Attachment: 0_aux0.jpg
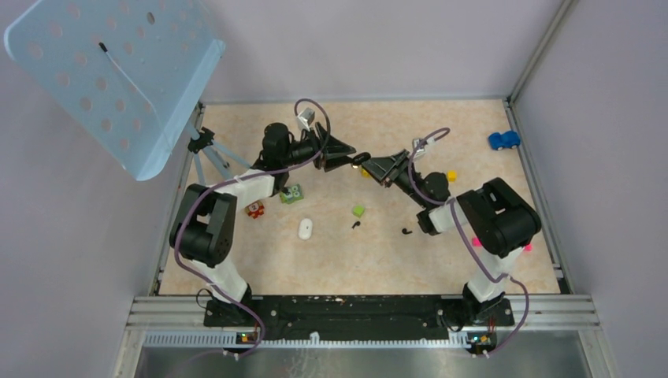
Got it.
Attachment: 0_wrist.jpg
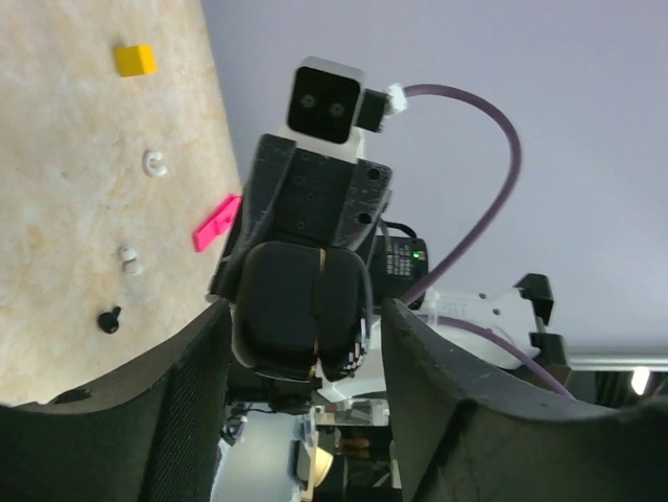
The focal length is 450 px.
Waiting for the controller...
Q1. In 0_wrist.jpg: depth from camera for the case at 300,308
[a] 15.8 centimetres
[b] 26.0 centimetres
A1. [a] 15.8 centimetres

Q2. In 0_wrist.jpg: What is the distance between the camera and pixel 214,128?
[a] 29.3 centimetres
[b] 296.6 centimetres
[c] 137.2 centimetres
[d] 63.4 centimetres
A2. [d] 63.4 centimetres

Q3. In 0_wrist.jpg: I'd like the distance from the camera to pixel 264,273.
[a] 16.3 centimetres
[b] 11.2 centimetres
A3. [a] 16.3 centimetres

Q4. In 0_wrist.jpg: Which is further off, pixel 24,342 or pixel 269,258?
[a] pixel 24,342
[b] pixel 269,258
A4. [a] pixel 24,342

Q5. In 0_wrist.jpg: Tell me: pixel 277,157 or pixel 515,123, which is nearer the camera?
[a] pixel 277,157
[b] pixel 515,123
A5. [a] pixel 277,157

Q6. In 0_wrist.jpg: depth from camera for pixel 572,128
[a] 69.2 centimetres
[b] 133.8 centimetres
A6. [a] 69.2 centimetres

